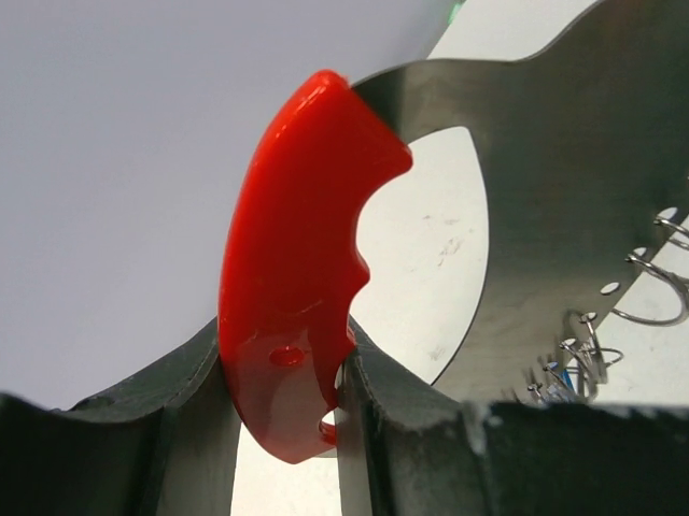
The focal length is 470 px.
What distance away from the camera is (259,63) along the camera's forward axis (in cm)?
56.7

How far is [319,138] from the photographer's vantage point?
67 millimetres

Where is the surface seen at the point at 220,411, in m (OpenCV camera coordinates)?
(-0.025, 0.031, 0.092)

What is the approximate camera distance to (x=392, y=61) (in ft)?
2.37

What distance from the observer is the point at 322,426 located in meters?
0.12

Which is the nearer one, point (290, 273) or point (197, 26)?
point (290, 273)

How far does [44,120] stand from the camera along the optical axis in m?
0.43

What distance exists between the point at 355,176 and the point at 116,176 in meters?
0.50

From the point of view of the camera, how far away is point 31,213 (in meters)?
0.45

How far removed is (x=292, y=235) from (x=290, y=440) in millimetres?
68

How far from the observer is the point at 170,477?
0.06 metres

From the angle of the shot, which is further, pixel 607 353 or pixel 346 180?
pixel 607 353

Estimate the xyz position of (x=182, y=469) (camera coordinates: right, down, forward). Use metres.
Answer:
(-0.023, 0.030, 0.064)

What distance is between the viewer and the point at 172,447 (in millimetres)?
59

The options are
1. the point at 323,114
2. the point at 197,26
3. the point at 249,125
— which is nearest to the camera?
the point at 323,114

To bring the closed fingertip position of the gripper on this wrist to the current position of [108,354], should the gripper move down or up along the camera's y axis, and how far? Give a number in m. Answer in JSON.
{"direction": "down", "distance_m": 0.102}

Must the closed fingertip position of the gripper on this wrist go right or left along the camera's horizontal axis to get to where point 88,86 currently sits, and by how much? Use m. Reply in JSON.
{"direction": "left", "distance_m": 0.238}

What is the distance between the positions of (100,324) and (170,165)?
210mm

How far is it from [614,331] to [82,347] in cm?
55.6

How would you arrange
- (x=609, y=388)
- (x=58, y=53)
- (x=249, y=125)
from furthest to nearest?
1. (x=249, y=125)
2. (x=58, y=53)
3. (x=609, y=388)

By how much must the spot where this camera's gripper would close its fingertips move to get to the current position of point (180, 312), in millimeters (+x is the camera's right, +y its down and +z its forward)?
(-205, 54, 463)

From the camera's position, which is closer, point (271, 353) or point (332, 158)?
point (332, 158)

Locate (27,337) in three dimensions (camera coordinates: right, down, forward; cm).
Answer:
(-35.1, 8.7, 48.3)

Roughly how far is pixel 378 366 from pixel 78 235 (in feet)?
1.62

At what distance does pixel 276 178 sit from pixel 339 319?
0.04 m

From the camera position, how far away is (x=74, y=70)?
43.1cm

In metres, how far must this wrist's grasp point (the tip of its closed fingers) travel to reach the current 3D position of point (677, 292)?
0.38
